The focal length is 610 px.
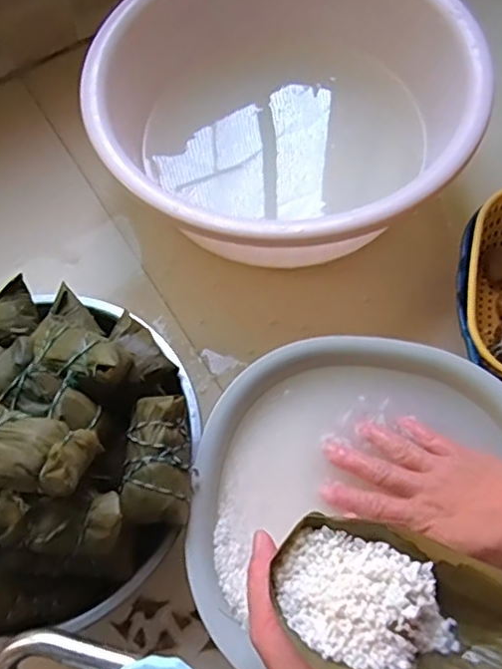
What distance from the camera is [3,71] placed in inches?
30.01

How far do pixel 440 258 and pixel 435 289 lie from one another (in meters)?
0.039

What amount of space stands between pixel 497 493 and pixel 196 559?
0.214 metres

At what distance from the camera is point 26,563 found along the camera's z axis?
41.5 centimetres

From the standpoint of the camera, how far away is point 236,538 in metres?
0.464

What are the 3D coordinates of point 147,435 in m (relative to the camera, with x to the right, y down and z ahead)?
(-0.074, 0.072, 0.434)

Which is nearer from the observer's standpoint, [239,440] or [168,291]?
[239,440]

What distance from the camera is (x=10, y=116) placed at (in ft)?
3.193

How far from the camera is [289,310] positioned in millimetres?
632

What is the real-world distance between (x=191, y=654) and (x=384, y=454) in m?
0.232

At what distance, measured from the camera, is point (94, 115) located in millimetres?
563

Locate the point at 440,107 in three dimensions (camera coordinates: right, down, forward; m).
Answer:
(0.192, -0.230, 0.612)

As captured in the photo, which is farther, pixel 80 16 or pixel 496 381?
pixel 80 16

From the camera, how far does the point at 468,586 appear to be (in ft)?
1.157

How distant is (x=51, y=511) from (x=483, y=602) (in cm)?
26.5

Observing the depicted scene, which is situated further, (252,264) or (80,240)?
(80,240)

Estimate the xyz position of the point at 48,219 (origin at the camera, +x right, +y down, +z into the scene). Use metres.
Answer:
(-0.367, -0.208, 1.085)

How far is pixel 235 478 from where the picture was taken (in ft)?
1.584

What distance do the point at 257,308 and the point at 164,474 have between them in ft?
0.819

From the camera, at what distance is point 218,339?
634 millimetres

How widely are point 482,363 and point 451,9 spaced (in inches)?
14.00

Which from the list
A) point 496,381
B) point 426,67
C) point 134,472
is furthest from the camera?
point 426,67

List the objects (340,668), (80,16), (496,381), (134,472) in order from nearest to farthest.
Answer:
(340,668), (134,472), (496,381), (80,16)
